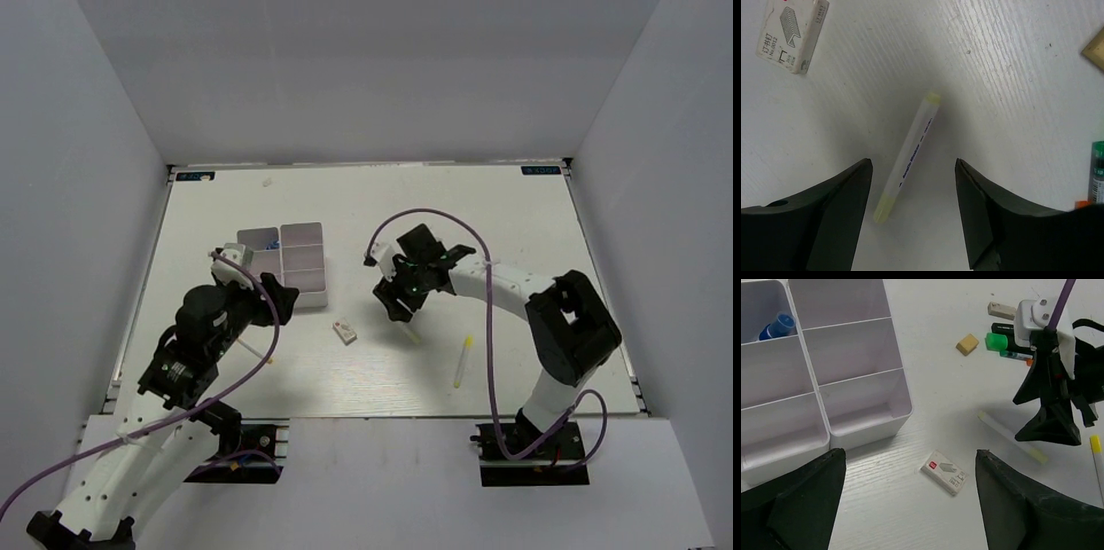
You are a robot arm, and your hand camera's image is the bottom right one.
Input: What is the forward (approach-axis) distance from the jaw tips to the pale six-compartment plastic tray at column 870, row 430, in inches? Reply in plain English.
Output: In the pointing direction, the distance still to close between the jaws and the pale six-compartment plastic tray at column 870, row 430 is 4.3 inches.
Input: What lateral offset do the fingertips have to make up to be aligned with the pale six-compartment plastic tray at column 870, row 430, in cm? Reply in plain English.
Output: Lining my fingers up with the pale six-compartment plastic tray at column 870, row 430 takes a sideways move of 4.9 centimetres left.
